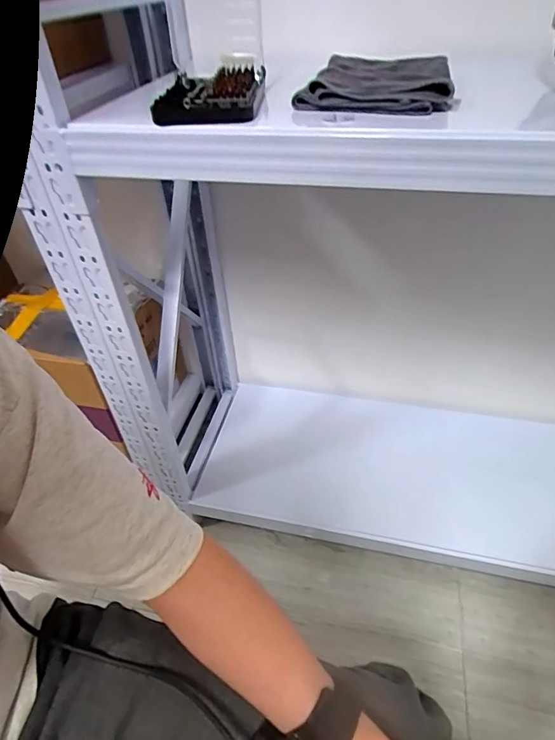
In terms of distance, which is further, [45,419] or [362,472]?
[362,472]

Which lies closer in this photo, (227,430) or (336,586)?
(336,586)

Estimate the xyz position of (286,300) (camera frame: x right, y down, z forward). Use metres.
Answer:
(0.021, -0.174, 1.112)

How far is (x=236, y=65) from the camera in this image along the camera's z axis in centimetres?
52.8

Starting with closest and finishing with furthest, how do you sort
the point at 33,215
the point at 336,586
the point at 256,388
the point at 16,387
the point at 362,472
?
1. the point at 16,387
2. the point at 33,215
3. the point at 336,586
4. the point at 362,472
5. the point at 256,388

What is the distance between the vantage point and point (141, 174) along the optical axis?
51.2 centimetres

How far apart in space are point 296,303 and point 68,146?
67.7cm

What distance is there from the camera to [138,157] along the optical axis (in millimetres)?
496

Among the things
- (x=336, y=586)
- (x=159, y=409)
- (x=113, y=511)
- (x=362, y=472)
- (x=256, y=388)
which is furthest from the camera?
(x=256, y=388)

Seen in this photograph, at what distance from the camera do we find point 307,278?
1.048 meters

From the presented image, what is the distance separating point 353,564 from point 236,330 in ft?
2.123

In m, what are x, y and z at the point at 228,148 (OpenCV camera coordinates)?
(-0.051, -0.229, 0.457)

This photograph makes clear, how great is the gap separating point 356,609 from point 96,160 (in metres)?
0.976

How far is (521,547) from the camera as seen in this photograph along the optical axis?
3.330 feet

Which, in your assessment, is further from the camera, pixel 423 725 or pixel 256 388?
pixel 256 388

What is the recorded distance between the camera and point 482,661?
0.879 meters

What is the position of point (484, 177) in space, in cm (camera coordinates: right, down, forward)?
(20.0, -18.7, 43.0)

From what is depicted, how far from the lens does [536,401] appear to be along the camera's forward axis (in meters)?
1.172

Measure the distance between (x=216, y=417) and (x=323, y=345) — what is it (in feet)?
1.226

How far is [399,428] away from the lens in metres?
1.144

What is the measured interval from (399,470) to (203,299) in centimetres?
65.5

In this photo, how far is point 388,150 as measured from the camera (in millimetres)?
427

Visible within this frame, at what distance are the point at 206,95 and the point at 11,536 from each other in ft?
1.468
